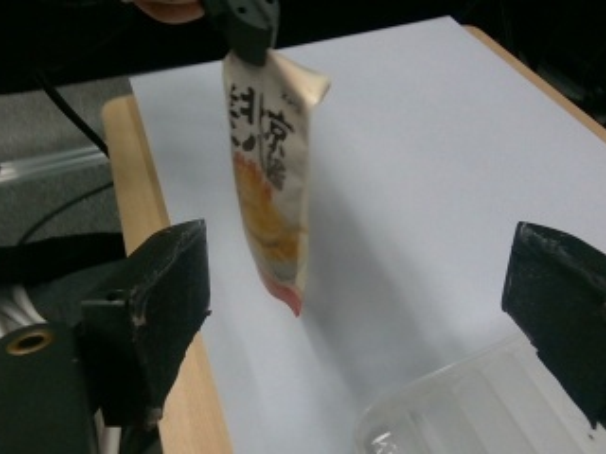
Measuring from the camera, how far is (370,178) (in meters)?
0.439

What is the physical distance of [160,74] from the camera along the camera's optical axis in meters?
0.549

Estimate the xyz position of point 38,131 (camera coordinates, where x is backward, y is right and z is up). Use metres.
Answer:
(-1.409, -0.891, 0.324)

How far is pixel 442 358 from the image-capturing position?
0.321m

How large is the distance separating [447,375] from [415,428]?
51mm

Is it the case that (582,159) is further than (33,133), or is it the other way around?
(33,133)

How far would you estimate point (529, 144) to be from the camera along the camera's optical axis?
47.1cm

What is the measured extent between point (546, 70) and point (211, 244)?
1706 mm

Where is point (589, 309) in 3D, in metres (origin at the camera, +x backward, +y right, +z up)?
(-0.069, 0.049, -0.014)

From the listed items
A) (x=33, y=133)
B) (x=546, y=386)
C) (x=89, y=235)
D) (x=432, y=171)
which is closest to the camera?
(x=546, y=386)

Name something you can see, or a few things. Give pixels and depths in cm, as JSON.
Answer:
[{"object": "snack pouch", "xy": [269, 174], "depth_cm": 18.9}]

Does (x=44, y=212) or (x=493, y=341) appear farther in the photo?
(x=44, y=212)

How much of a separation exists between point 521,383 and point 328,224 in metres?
0.208

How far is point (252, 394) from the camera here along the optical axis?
0.307 m

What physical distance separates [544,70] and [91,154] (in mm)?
1685

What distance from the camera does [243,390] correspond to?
12.13 inches

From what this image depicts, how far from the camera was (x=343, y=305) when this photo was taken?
35.0 centimetres

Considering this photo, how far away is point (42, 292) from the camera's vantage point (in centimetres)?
43.4
